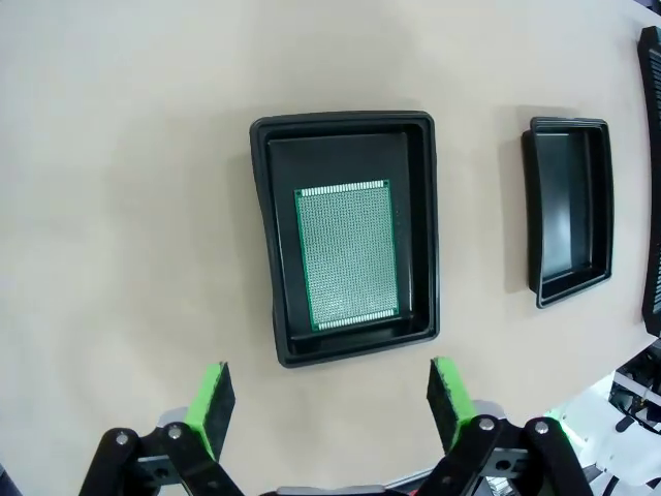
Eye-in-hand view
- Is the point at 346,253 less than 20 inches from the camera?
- yes
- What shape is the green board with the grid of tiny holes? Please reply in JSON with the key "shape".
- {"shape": "rectangular"}
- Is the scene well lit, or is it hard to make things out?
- The scene is brightly and fairly evenly lit, with only soft shadows.
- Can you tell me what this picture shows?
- A robot gripper with black and bright green fingers is over a pale tabletop, facing a black tray that holds a green perforated circuit board, with an empty smaller black tray to the right.
